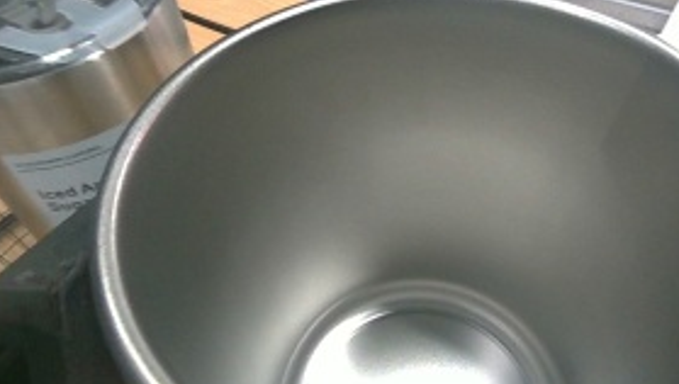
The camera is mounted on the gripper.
- I'd like the distance from the camera to the spot at (524, 300).
- 11.7 centimeters
- Can you measure the spot at (368, 380) to the spot at (69, 35)?
- 13.1 centimeters
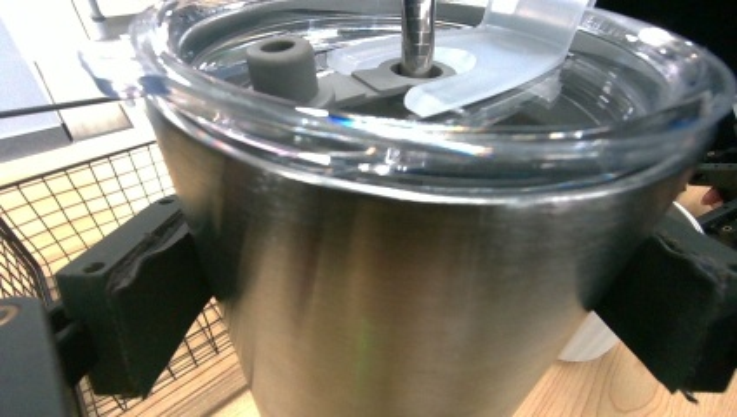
- I'd like the distance from the camera to the spot at (565, 372).
- 24.5 centimeters
- Can you measure the spot at (565, 372) to the spot at (720, 158)?
- 27.5 centimeters
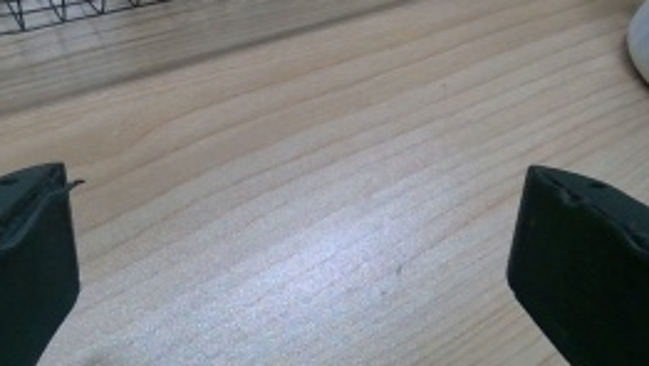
- I'd like the distance from the camera to the spot at (558, 157).
- 20.1 centimeters
- Can you measure the spot at (647, 30) to the spot at (558, 157)?
- 8.2 centimeters
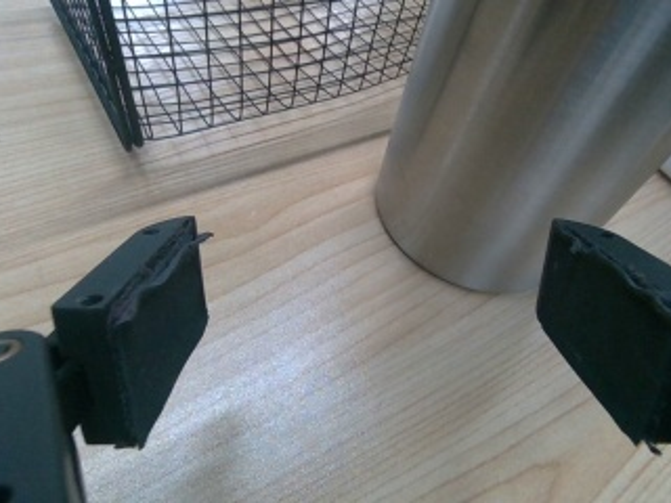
- I'd like the distance from the camera to the spot at (250, 49).
- 25.3 centimeters
- Can you measure the spot at (315, 392) to the spot at (470, 124)?
- 9.4 centimeters
